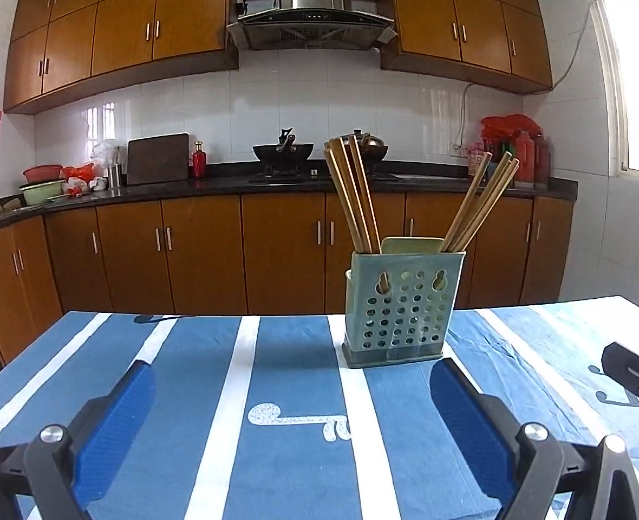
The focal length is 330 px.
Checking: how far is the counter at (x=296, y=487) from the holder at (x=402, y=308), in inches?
Straight line: 8.8 in.

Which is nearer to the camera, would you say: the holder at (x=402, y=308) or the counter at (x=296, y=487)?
Going with the counter.

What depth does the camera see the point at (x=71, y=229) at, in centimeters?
Its depth is about 137.0 cm.

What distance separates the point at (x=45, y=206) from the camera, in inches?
It's about 52.8 in away.

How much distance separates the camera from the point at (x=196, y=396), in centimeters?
Somewhere near 31.6 cm.

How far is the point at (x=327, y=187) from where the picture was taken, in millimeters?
The point at (x=327, y=187) sits about 1443 mm away.

